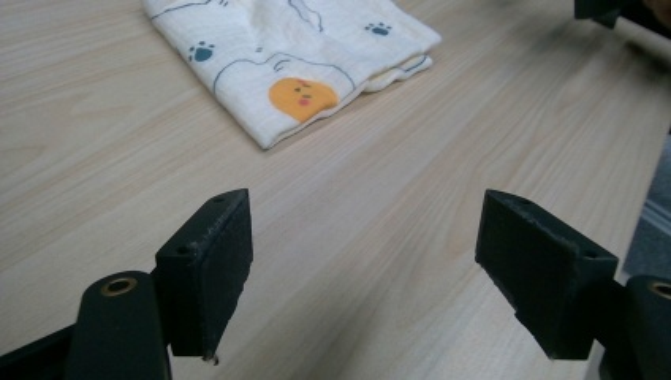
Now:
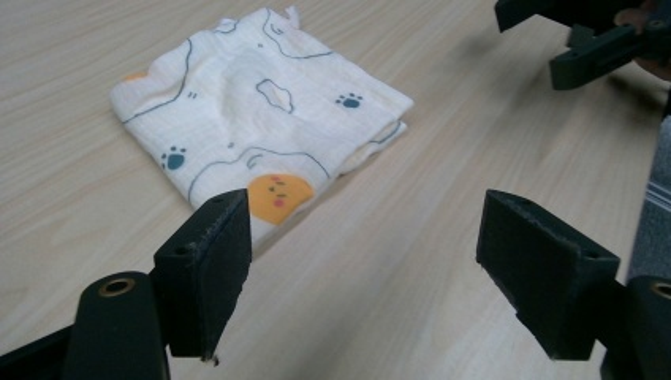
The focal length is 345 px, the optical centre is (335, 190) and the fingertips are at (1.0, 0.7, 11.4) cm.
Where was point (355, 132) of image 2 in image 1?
[382, 55]
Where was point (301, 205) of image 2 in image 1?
[324, 110]
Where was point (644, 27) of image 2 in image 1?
out of view
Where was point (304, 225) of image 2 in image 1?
[325, 131]
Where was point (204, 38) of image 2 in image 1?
out of view
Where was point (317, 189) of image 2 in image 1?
[341, 98]
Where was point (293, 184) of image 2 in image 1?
[319, 89]
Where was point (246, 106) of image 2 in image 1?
[277, 17]
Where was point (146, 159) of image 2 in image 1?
[172, 55]
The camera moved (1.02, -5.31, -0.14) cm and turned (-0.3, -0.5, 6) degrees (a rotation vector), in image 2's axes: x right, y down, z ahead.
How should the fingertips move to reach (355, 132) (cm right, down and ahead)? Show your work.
Same point in image 1: (382, 55)
Lens distortion: small
Corrected for the turn = (382, 55) rotated by (0.3, 0.5, -6) degrees = (371, 48)
Disparity in y = 48 − 132 = -84 px
Pixels from centre = 48 − 190 = -142 px
Depth = (focal length × move down − pixels from centre × move ahead) ÷ disparity = (345 × (-5.31) − (-142) × (-0.14)) ÷ (-84) = (-1831.95 − 19.88) ÷ (-84) = -1851.83 ÷ (-84) = 22.0 cm
Right of the camera = (x − centre x) × depth ÷ focal length = (355 − 335) × 22.0 ÷ 345 = 1.3 cm
Down from the camera = (y − centre y) × depth ÷ focal length = (132 − 190) × 22.0 ÷ 345 = -3.7 cm
From the fingertips = (right, down, depth) − fingertips = (1.3, -3.7, 22.0) − (1.0, 0.7, 11.4) = (0.3, -4.4, 10.6) cm
Between the fingers? no
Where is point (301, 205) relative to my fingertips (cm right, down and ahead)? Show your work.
Same point in image 1: (324, 110)
Lens distortion: small
Corrected for the turn = (324, 110) rotated by (0.3, 0.5, -6) degrees = (319, 110)
Disparity in y = 110 − 205 = -95 px
Pixels from centre = 110 − 190 = -80 px
Depth = (focal length × move down − pixels from centre × move ahead) ÷ disparity = (345 × (-5.31) − (-80) × (-0.14)) ÷ (-95) = (-1831.95 − 11.2) ÷ (-95) = -1843.15 ÷ (-95) = 19.4 cm
Right of the camera = (x − centre x) × depth ÷ focal length = (301 − 335) × 19.4 ÷ 345 = -1.9 cm
Down from the camera = (y − centre y) × depth ÷ focal length = (205 − 190) × 19.4 ÷ 345 = 0.8 cm
From the fingertips = (right, down, depth) − fingertips = (-1.9, 0.8, 19.4) − (1.0, 0.7, 11.4) = (-2.9, 0.1, 8.0) cm
Between the fingers? no
